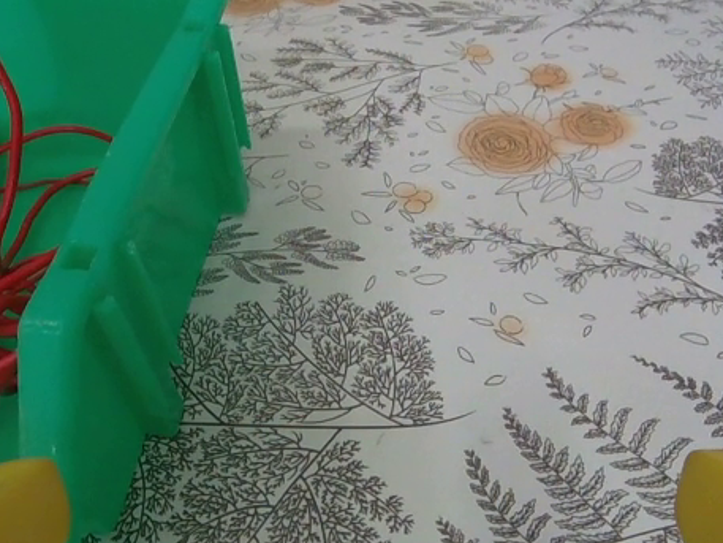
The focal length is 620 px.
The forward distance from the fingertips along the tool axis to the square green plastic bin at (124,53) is 0.154 m.
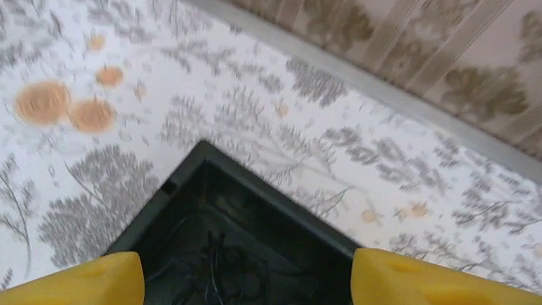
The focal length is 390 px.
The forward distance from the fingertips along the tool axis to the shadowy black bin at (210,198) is 0.154 m.
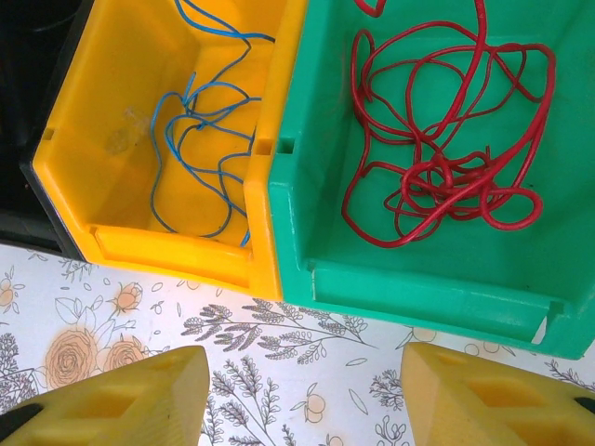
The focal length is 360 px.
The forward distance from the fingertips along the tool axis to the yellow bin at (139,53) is 0.183 m.
